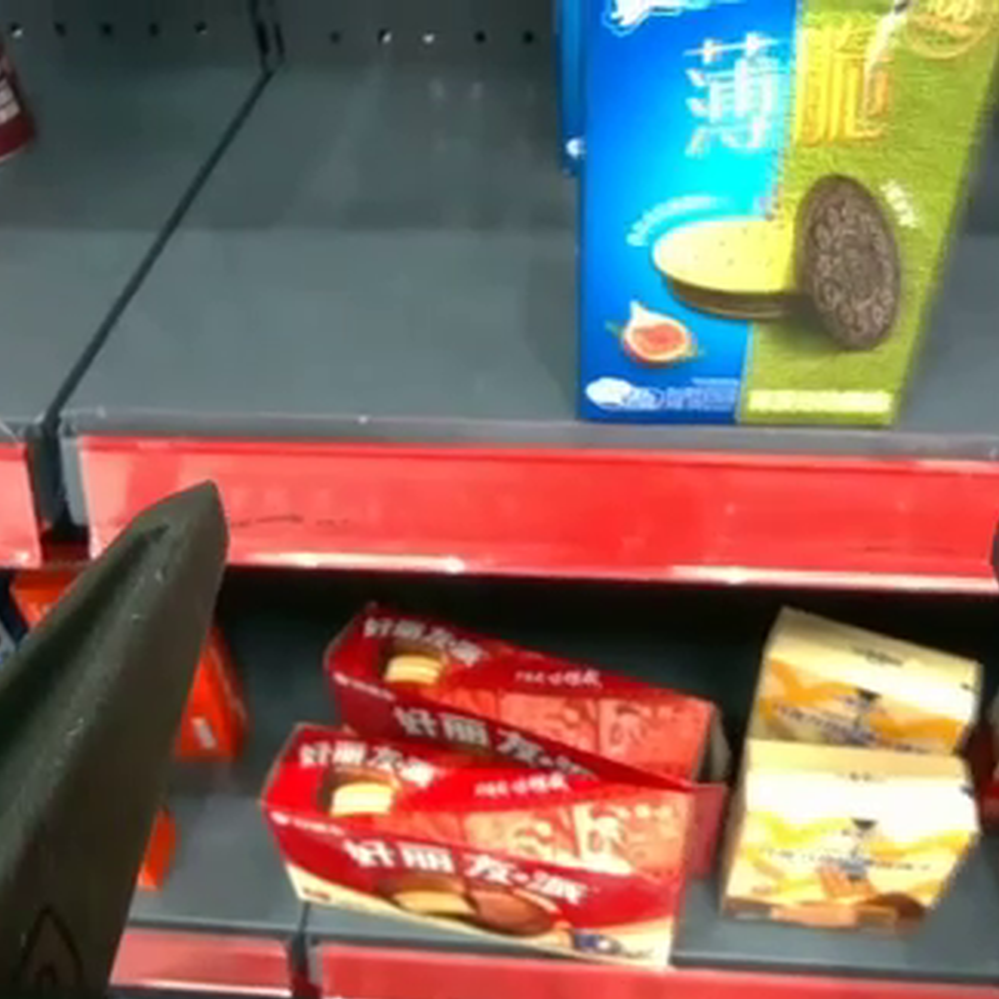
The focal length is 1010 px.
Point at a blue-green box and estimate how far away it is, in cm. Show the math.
Pixel: (779, 201)
Endpoints: (579, 213), (960, 213)
Apparent size = 960 - 579 = 381 px
Real size ~ 9.8 cm
Distance = focal length * real size / apparent size = 1010 * 9.8 / 381 = 26.0 cm
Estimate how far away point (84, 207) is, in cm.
41.6
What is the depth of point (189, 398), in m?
0.321
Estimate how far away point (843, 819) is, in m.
0.528
